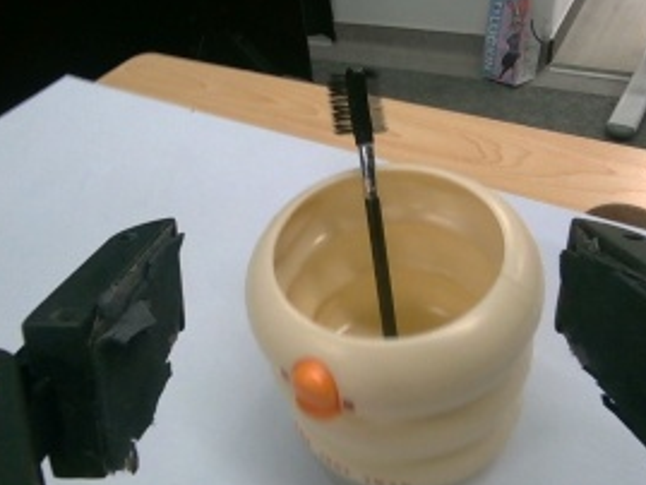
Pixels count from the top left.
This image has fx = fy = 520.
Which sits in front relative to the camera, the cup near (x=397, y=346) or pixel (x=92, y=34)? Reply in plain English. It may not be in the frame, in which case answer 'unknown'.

The cup near (x=397, y=346) is in front.

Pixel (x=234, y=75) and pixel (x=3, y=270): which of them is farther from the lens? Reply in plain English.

Farther: pixel (x=234, y=75)

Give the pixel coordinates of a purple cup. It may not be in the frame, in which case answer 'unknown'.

unknown

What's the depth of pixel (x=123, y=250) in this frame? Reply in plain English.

Around 86 mm.

